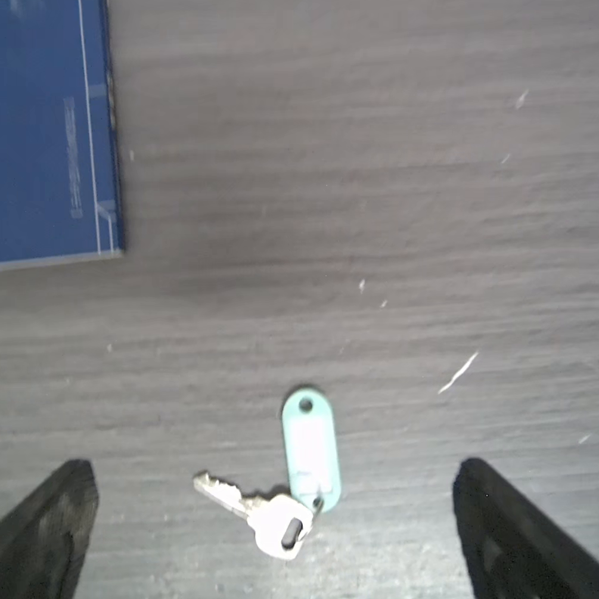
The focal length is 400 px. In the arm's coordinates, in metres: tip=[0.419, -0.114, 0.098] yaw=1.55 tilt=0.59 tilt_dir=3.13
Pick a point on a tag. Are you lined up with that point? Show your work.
Tag: pixel (309, 417)
Where the gripper would land: (266, 404)
Gap right in the image ≈ 0.019 m
Gap up in the image ≈ -0.005 m
Image right, in the arm's axes = (cos(yaw), sin(yaw)) = (cos(1.55), sin(1.55)) = (0.021, 1.000)
Image up, in the arm's axes = (-sin(yaw), cos(yaw)) = (-1.000, 0.021)
Move = gap right × image right + gap up × image up = 0.019 × (0.021, 1.000) + (-0.005) × (-1.000, 0.021) = (0.005, 0.019) m
Goal = tip + move = (0.419, -0.114) + (0.005, 0.019) = (0.424, -0.095) m
Distance to move = √(0.005² + 0.019²) = 0.01965 m
Lined up (within 0.02 m)? 0.01965 < 0.02, so yes
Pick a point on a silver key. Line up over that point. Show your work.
Silver key: pixel (281, 519)
Where the gripper would land: (266, 404)
Gap right in the image ≈ 0.006 m
Gap up in the image ≈ -0.046 m
Image right, in the arm's axes = (cos(yaw), sin(yaw)) = (cos(1.55), sin(1.55)) = (0.021, 1.000)
Image up, in the arm's axes = (-sin(yaw), cos(yaw)) = (-1.000, 0.021)
Move = gap right × image right + gap up × image up = 0.006 × (0.021, 1.000) + (-0.046) × (-1.000, 0.021) = (0.046, 0.005) m
Goal = tip + move = (0.419, -0.114) + (0.046, 0.005) = (0.465, -0.109) m
Distance to move = √(0.046² + 0.005²) = 0.046 m
Lined up already (within 0.02 m)? 0.046 ≥ 0.02, so no
